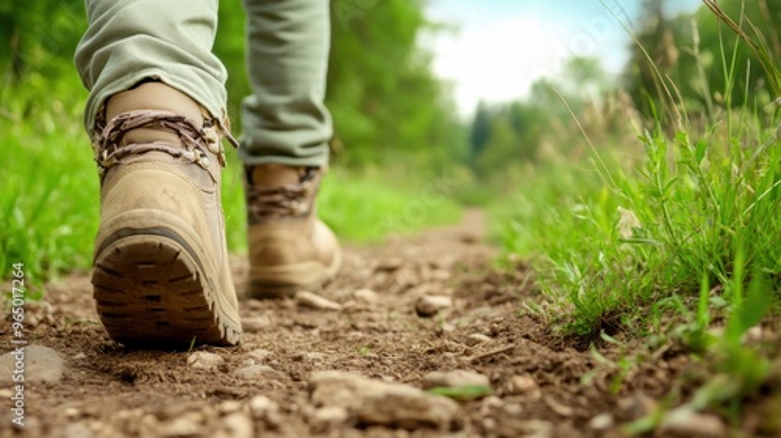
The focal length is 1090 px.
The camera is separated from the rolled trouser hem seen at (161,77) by 33.1 inches.
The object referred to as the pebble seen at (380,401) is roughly 3.6 inches long.
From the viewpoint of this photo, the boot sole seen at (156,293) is 30.9 inches away.
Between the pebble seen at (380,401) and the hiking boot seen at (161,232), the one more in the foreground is the pebble.
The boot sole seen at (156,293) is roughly 4.7 inches across.
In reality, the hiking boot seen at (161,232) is 3.8 inches wide.
